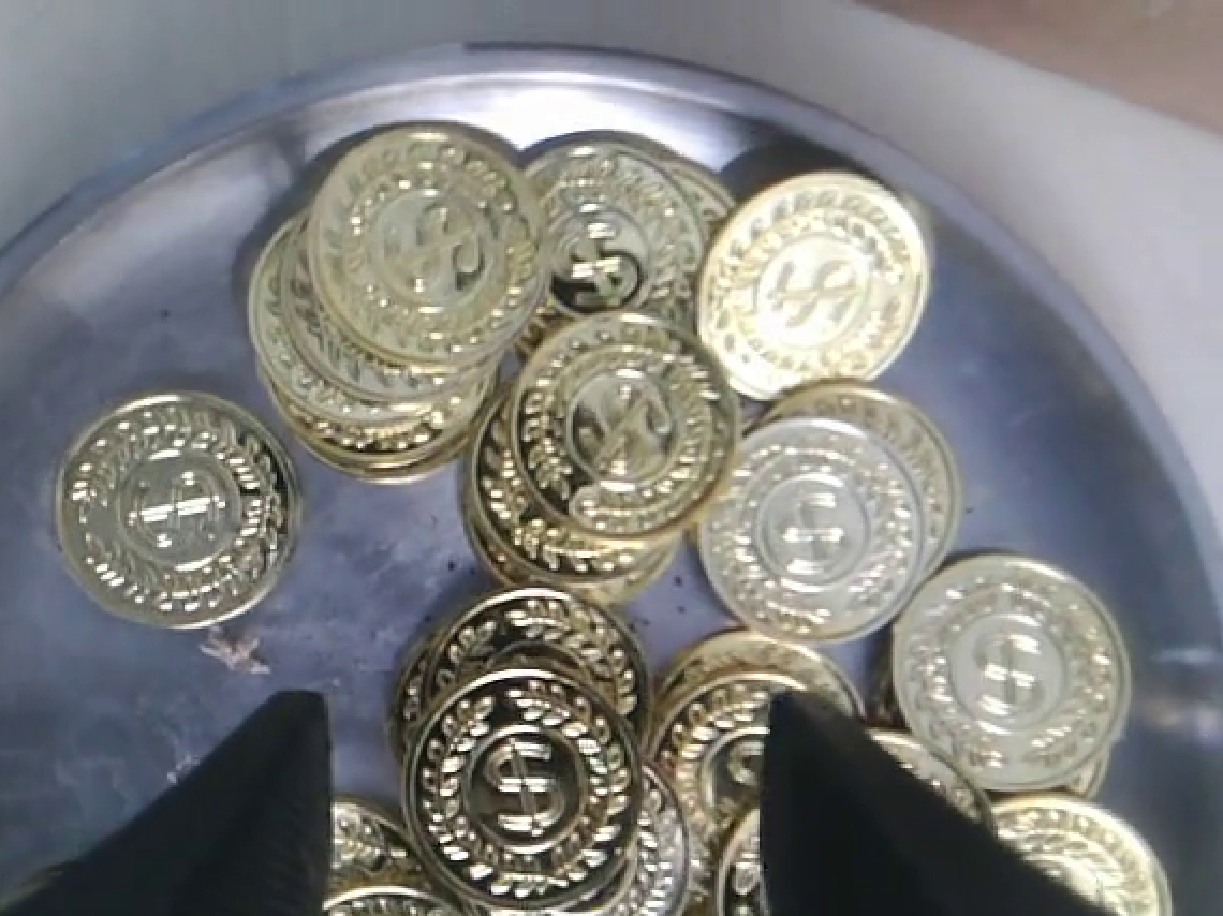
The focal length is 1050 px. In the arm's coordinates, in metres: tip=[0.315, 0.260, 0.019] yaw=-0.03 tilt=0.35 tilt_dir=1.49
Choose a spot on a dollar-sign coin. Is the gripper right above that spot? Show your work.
Dollar-sign coin: pixel (526, 788)
Spot straight below the gripper: (543, 705)
Offset right in the image ≈ -0.003 m
Offset up in the image ≈ -0.012 m
Image right, in the arm's axes = (cos(yaw), sin(yaw)) = (cos(-0.03), sin(-0.03)) = (1.000, -0.030)
Image up, in the arm's axes = (-sin(yaw), cos(yaw)) = (0.030, 1.000)
Move = offset right × image right + offset up × image up = -0.003 × (1.000, -0.030) + (-0.012) × (0.030, 1.000) = (-0.003, -0.012) m
New position = tip + move = (0.315, 0.260) + (-0.003, -0.012) = (0.312, 0.248) m
Distance to move = √((-0.003)² + (-0.012)²) = 0.012 m
Lined up (within 0.02 m)? 0.012 < 0.02, so yes
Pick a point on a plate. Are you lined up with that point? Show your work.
Plate: pixel (9, 646)
Spot straight below the gripper: (543, 705)
Offset right in the image ≈ -0.076 m
Offset up in the image ≈ 0.007 m
Image right, in the arm's axes = (cos(yaw), sin(yaw)) = (cos(-0.03), sin(-0.03)) = (1.000, -0.030)
Image up, in the arm's axes = (-sin(yaw), cos(yaw)) = (0.030, 1.000)
Move = offset right × image right + offset up × image up = -0.076 × (1.000, -0.030) + 0.007 × (0.030, 1.000) = (-0.076, 0.009) m
New position = tip + move = (0.315, 0.260) + (-0.076, 0.009) = (0.239, 0.269) m
Distance to move = √((-0.076)² + 0.009²) = 0.077 m
Lined up (within 0.02 m)? 0.077 ≥ 0.02, so no
